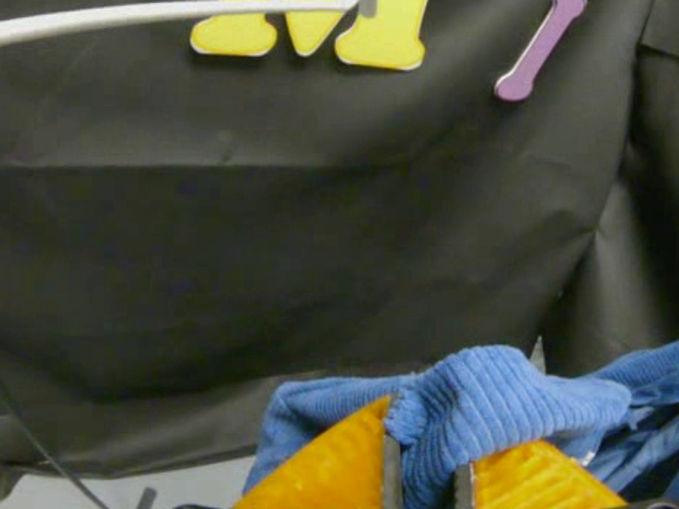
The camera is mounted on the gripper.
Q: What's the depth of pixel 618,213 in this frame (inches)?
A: It's roughly 31.0 in from the lens.
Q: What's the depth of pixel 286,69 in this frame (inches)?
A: It's roughly 19.1 in from the lens.
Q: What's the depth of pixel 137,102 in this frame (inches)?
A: It's roughly 17.6 in from the lens.
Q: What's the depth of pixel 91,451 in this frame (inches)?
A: It's roughly 31.1 in from the lens.
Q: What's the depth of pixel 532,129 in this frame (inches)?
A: It's roughly 26.6 in from the lens.
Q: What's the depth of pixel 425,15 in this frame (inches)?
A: It's roughly 19.8 in from the lens.
